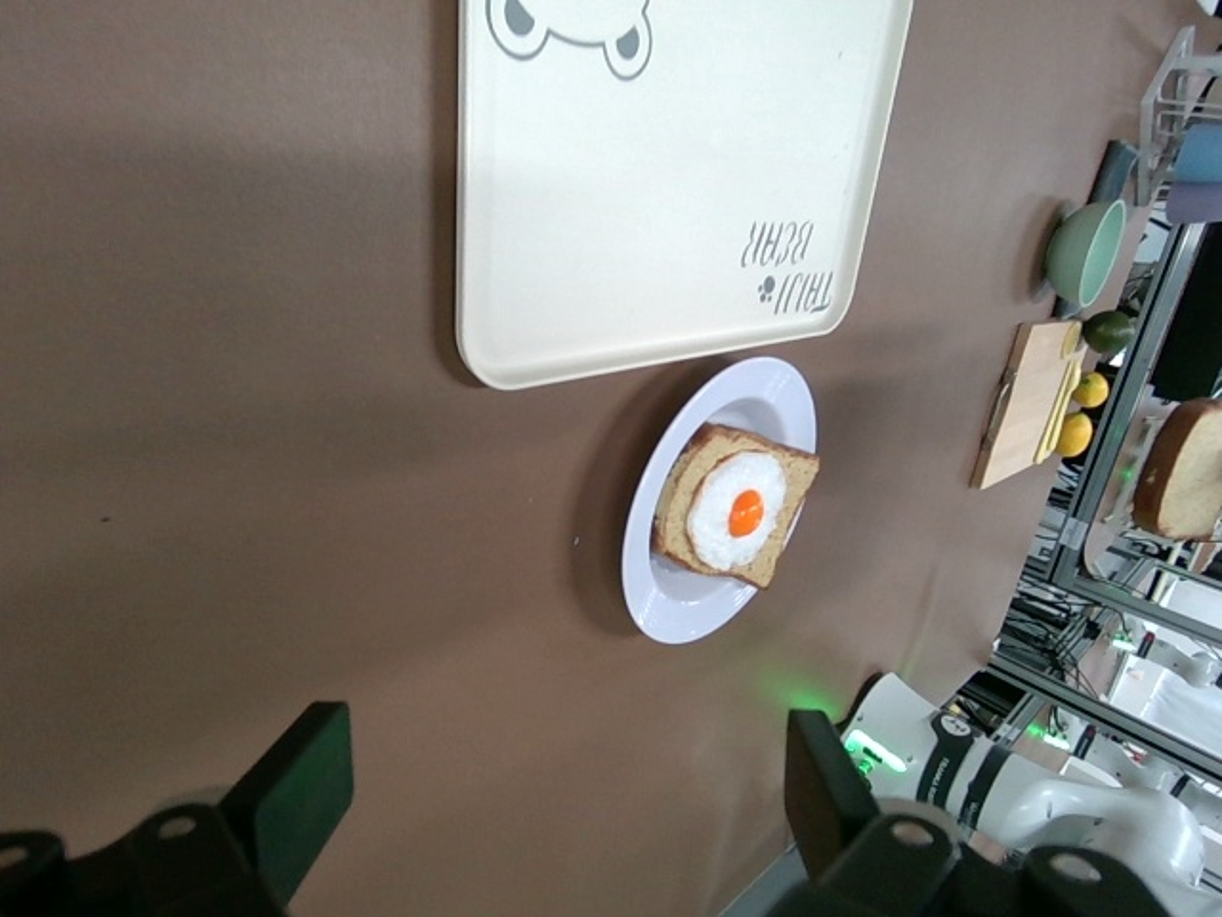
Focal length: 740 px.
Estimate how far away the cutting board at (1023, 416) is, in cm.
105.2
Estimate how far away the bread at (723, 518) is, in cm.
53.4
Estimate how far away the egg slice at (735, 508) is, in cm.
54.1
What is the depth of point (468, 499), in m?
0.41
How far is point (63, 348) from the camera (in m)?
0.25
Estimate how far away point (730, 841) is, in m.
0.85
